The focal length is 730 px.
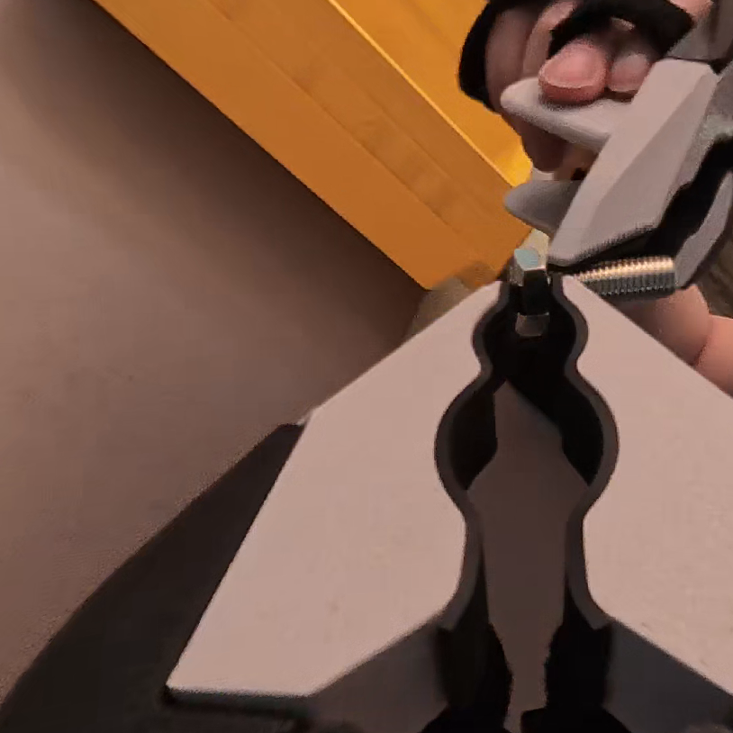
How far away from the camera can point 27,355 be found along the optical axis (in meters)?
0.303

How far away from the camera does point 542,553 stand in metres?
0.413

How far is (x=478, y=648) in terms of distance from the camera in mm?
81

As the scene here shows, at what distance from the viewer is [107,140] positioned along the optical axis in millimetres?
375

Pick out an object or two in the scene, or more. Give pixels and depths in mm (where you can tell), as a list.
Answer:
- small hex nut (525,270)
- silver bolt (630,276): 150 mm

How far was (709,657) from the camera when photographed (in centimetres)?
6.1

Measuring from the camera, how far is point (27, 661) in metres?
0.255

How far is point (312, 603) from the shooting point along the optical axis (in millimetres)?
76

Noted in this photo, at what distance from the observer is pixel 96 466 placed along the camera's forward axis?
0.296 metres

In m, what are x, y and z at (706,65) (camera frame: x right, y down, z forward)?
(0.084, -0.074, 0.160)
